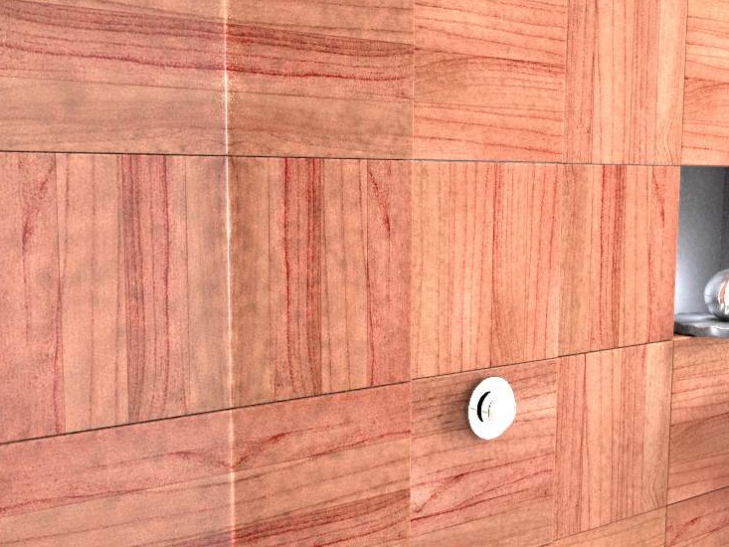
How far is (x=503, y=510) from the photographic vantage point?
0.73 meters

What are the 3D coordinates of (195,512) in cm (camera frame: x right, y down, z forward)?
(-21, 30, 109)

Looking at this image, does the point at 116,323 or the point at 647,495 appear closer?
the point at 647,495

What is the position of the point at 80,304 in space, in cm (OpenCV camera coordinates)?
(-32, 4, 98)

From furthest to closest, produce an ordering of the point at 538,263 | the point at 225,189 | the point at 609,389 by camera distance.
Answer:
the point at 225,189 > the point at 538,263 > the point at 609,389

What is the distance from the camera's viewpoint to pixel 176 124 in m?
1.04

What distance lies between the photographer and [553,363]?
2.22 ft

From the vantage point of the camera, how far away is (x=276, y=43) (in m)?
0.97

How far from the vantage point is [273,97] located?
0.98m

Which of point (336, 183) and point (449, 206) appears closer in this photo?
point (449, 206)

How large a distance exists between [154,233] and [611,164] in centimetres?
58

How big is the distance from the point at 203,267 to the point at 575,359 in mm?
544

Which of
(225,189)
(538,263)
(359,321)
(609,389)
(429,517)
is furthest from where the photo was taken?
(225,189)

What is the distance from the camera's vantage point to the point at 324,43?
90 centimetres

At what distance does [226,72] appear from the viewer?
1070 mm

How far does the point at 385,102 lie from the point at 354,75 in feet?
0.19

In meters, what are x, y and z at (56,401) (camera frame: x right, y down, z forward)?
(-0.35, 0.14, 0.97)

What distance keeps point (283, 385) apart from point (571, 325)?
43 centimetres

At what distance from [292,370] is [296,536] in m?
0.19

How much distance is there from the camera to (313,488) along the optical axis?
96 centimetres

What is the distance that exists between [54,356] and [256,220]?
28cm

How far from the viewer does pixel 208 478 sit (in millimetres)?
1096

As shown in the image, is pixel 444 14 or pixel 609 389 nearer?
pixel 609 389
